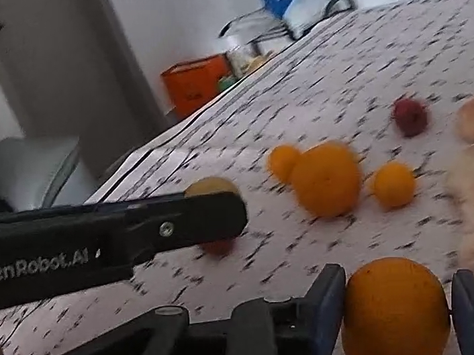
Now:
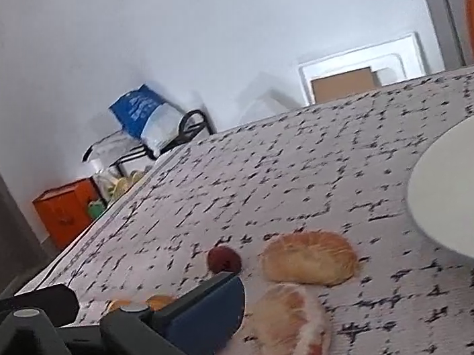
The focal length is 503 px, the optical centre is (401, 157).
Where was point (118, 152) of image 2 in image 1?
[257, 30]
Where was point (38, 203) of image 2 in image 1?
[167, 76]
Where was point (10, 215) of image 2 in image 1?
[136, 85]
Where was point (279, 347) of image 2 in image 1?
out of view
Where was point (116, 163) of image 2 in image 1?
[253, 41]
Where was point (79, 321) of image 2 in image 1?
[225, 169]
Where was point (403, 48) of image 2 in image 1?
out of view
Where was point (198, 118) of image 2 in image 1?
[344, 4]
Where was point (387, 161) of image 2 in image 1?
out of view
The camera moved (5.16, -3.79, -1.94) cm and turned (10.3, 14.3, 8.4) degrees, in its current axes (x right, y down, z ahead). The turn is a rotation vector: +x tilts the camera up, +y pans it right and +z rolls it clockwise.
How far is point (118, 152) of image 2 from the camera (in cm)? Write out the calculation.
Match in image 1: (257, 30)
Lens distortion: too large to triangulate
Estimated depth ≈ 199.1 cm
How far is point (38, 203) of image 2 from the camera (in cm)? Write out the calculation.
Match in image 1: (167, 76)
Lens distortion: too large to triangulate
Estimated depth ≈ 221.7 cm
